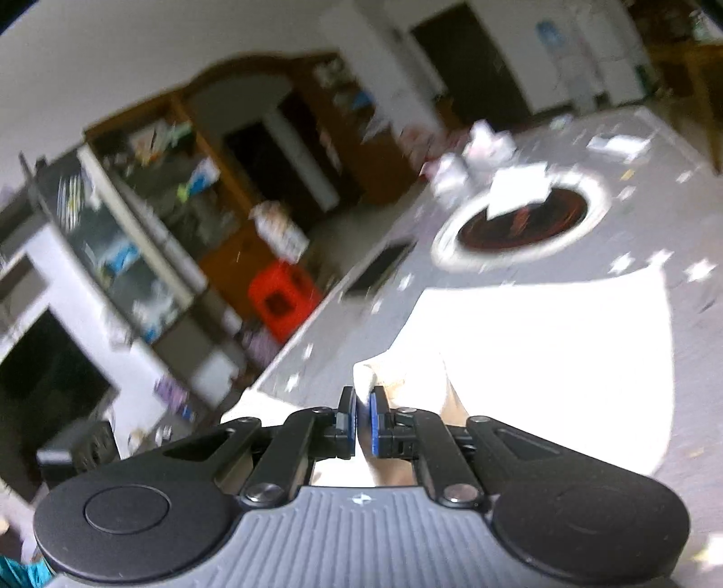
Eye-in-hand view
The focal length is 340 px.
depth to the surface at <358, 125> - 3.6 m
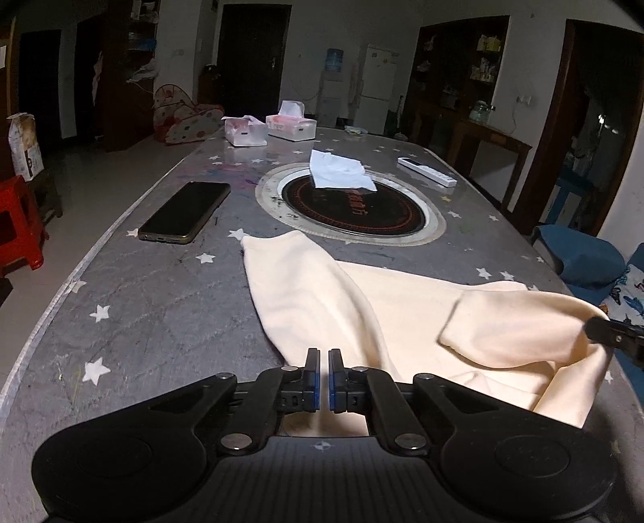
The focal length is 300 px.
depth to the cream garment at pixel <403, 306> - 0.3 m
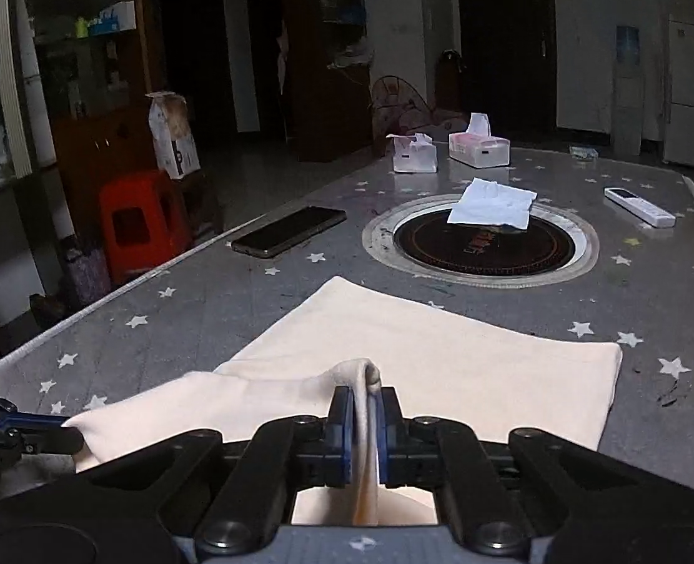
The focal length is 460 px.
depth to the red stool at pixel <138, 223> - 2.0 m
